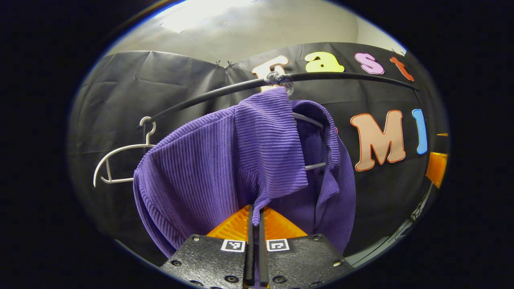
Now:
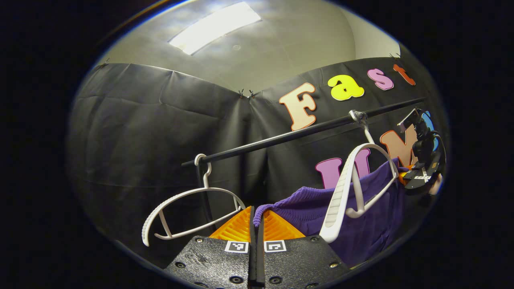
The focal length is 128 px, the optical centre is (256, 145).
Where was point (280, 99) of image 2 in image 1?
[253, 70]
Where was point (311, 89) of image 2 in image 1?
[285, 61]
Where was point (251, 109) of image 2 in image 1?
[226, 78]
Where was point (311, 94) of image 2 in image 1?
[283, 66]
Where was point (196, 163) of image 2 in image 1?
[141, 123]
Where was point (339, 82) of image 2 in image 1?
[317, 57]
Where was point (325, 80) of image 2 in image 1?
[304, 54]
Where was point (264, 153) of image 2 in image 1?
hidden
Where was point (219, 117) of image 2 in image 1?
[187, 85]
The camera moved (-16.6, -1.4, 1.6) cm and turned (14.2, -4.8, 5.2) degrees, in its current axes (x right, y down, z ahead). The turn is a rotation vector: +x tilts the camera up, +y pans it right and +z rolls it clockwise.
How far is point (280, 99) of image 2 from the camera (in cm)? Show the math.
Same point in image 1: (253, 70)
Lens distortion: too large to triangulate
Estimated depth ~ 84.3 cm
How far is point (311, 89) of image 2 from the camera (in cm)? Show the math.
Same point in image 1: (285, 61)
Lens distortion: too large to triangulate
Estimated depth ~ 70.1 cm
